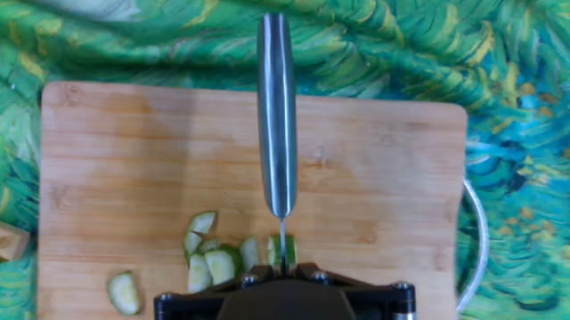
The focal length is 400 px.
Tell me how far into the scene the wooden board at <374, 178> sits, measured from the camera. Tell me briefly. The wooden board at <374, 178> sits 33.0cm from the camera.
What's the depth to the spot at pixel <489, 230>? Use a full sentence. Relative to the camera, the spot at pixel <489, 230> sits at a depth of 35.2cm.
Depth-wise, the spot at pixel <348, 236> or the knife at <277, 124>: which comes first? Use a full sentence. Looking at the spot at pixel <348, 236> and the knife at <277, 124>, the camera sits closer to the knife at <277, 124>.
I need to know: is the spot at pixel <449, 71> over 54cm from the camera? Return a boolean. False
Tell me how far into the scene the spot at pixel <105, 301> sits, measured from the camera. Use a full sentence. The spot at pixel <105, 301> has a depth from the camera of 31.8cm.
For this image, is the spot at pixel <72, 65> less than 20cm away from the camera? Return a boolean. False
Estimate the camera's range to the spot at pixel <129, 268>. Use a full sentence. The z-distance from the camera to the spot at pixel <129, 268> is 31.8cm.
